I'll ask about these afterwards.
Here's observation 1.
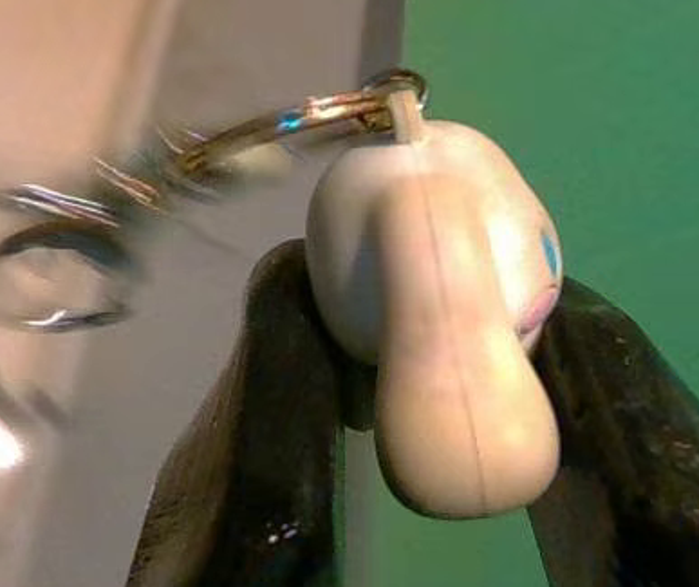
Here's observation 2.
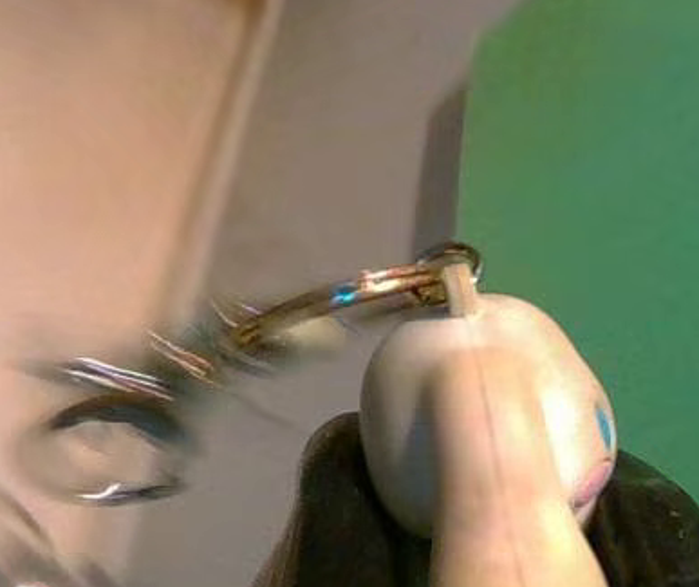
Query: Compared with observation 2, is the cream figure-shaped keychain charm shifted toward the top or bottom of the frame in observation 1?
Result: top
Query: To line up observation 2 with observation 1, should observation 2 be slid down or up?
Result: up
